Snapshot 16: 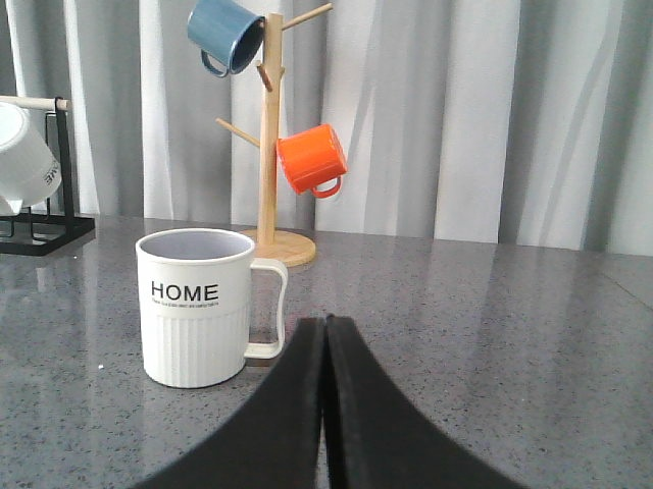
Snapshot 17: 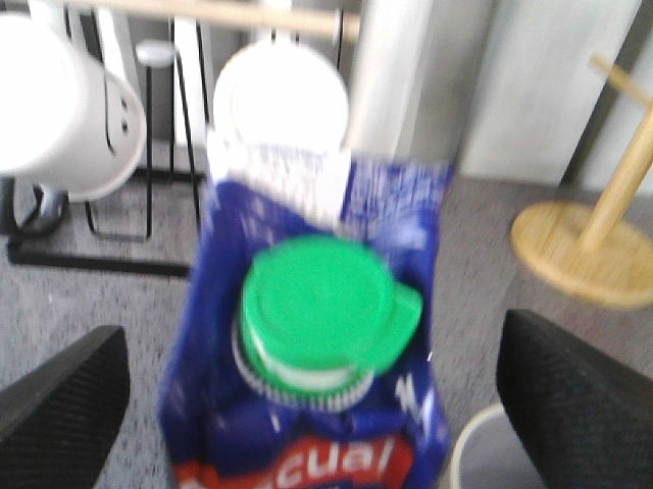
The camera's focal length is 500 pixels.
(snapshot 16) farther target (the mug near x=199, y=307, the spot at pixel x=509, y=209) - the spot at pixel x=509, y=209
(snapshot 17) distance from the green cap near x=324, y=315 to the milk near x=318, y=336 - 4 millimeters
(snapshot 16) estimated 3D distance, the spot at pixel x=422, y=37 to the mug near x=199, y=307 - 538 millimeters
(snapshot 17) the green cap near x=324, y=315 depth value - 98 millimeters
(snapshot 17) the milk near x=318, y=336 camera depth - 95 millimeters
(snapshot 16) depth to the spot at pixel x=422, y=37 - 705 millimeters
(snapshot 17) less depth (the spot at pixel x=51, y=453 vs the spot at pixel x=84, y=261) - the spot at pixel x=51, y=453
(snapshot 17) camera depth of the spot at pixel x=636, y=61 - 461 millimeters
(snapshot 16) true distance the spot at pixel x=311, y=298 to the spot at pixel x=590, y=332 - 272 millimeters
